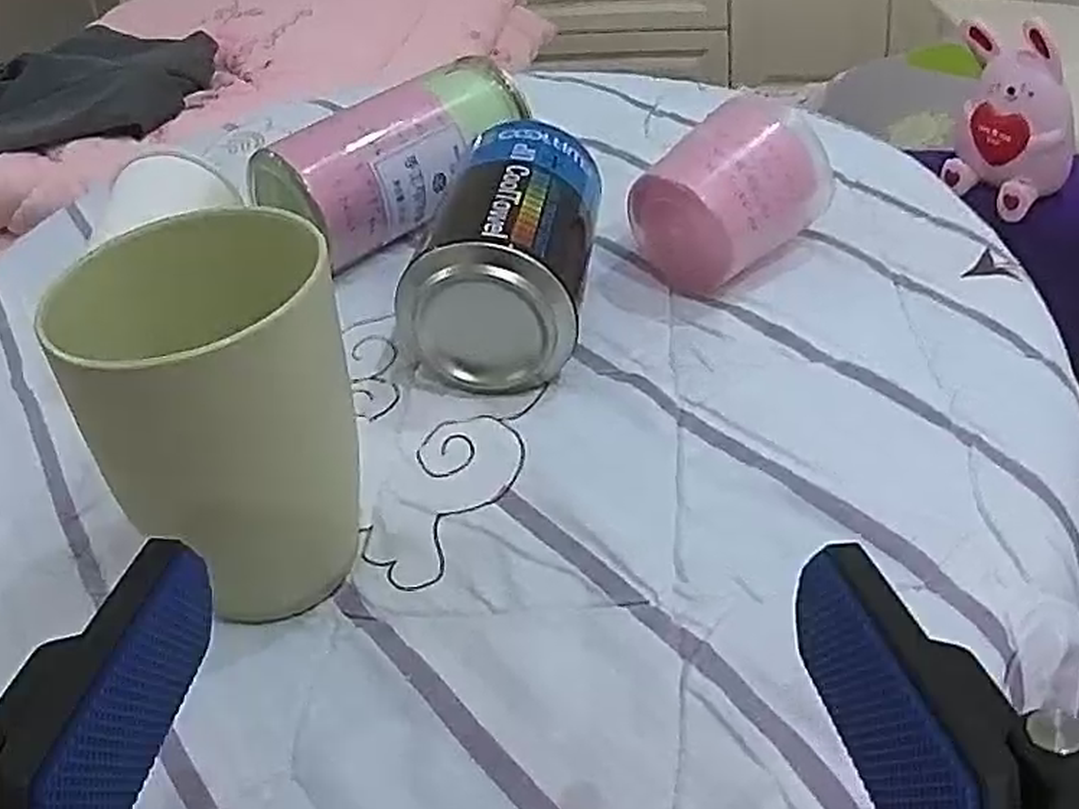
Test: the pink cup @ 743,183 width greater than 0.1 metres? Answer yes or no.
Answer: no
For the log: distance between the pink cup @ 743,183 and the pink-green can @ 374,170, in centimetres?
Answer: about 15.9 centimetres
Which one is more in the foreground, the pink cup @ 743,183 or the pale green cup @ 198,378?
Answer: the pale green cup
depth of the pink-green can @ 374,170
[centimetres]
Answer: about 38.6 centimetres
